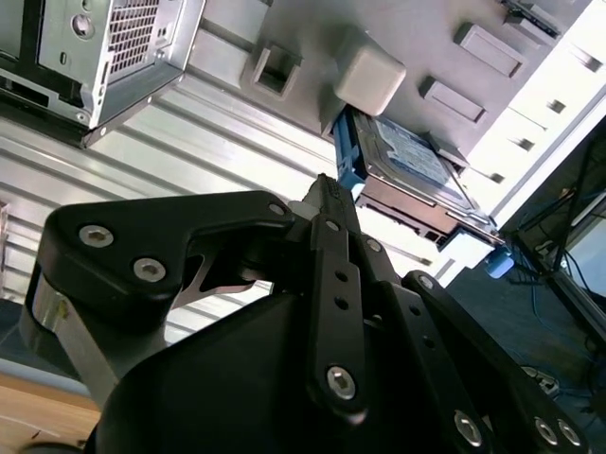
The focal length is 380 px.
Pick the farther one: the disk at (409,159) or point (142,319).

disk at (409,159)

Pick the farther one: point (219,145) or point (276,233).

point (219,145)

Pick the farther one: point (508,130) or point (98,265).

point (508,130)

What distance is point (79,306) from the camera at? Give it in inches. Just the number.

3.0

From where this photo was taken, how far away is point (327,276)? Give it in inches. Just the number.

3.7

